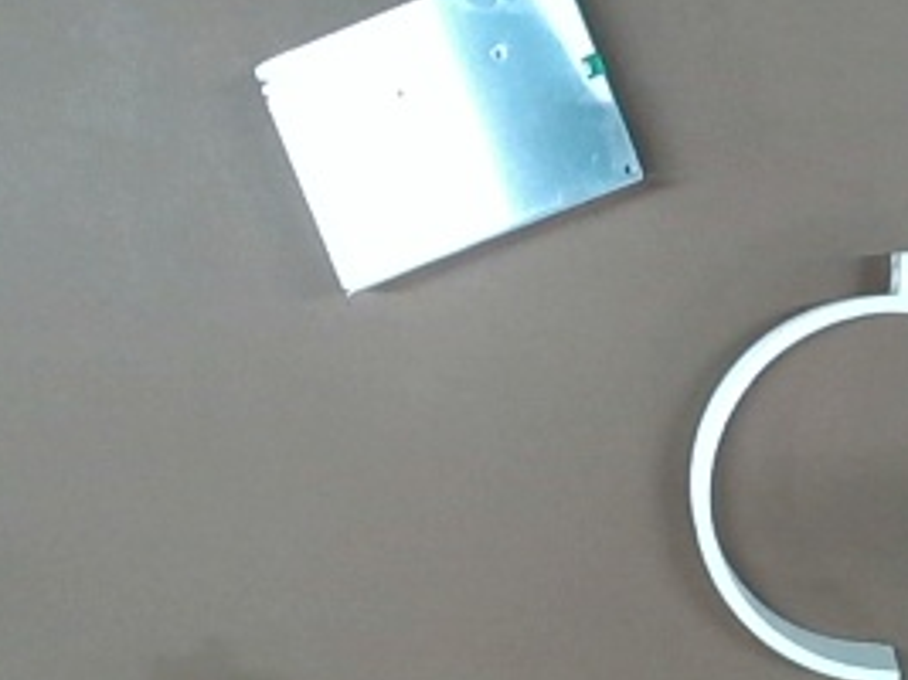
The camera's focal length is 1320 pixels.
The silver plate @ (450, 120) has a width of 12.9 cm.
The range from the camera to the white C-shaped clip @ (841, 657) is 56.2 cm.
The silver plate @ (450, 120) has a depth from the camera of 52.6 cm.
